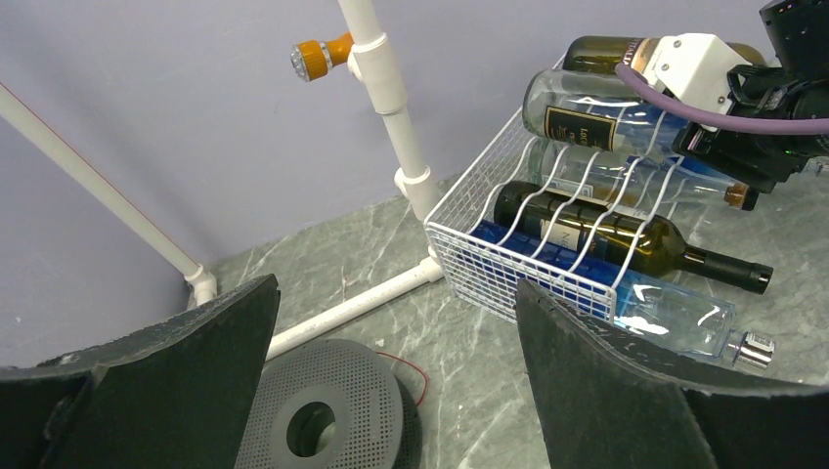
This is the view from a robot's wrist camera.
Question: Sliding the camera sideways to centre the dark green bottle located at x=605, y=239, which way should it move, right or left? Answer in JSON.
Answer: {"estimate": "right"}

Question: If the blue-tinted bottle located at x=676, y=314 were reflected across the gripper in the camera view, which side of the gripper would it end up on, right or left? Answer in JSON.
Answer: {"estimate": "left"}

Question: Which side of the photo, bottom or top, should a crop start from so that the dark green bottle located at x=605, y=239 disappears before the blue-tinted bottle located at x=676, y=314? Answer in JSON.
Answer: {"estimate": "top"}

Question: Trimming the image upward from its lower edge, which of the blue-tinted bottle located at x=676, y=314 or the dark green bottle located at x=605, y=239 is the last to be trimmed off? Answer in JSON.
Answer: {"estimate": "the dark green bottle"}

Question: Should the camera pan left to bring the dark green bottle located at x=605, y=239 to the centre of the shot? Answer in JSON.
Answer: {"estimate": "no"}

